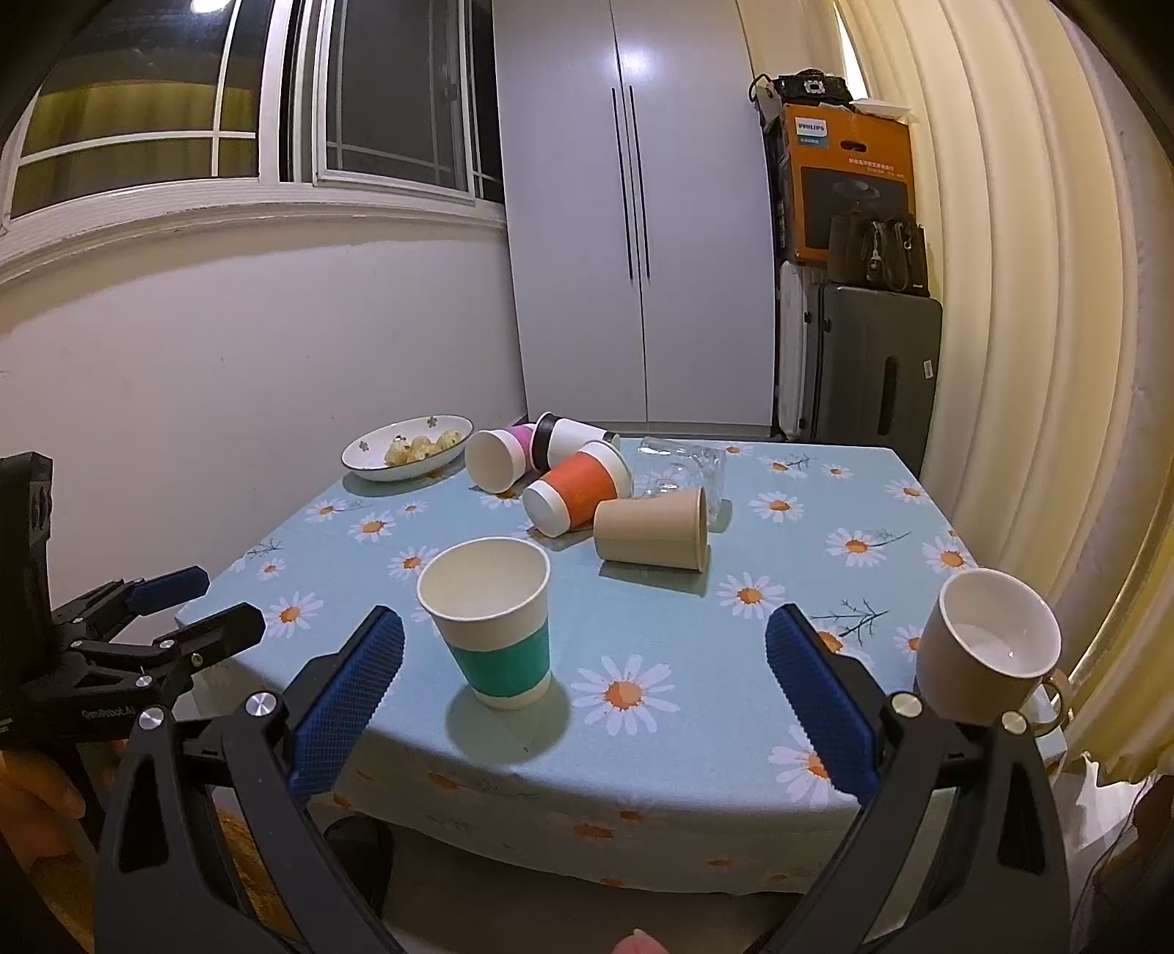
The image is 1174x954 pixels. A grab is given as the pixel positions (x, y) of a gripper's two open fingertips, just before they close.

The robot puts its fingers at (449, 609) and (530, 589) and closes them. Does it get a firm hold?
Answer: No

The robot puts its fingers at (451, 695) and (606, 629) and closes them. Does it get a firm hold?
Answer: No

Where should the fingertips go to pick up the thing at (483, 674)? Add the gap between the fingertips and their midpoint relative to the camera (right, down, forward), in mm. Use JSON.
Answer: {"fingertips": [[419, 630], [566, 593]], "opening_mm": 90, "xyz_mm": [-51, 73, 251]}

